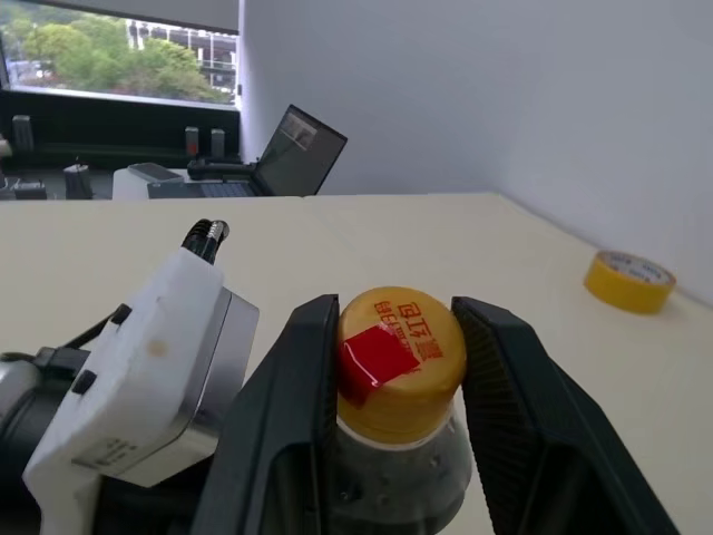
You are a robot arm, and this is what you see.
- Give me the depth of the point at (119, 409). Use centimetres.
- 8.1 centimetres
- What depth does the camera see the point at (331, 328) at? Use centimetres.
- 7.7 centimetres
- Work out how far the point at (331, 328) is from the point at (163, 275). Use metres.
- 0.052 metres
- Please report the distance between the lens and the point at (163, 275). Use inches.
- 4.2 inches
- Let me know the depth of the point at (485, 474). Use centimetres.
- 7.6 centimetres
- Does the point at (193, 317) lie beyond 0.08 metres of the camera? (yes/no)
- yes
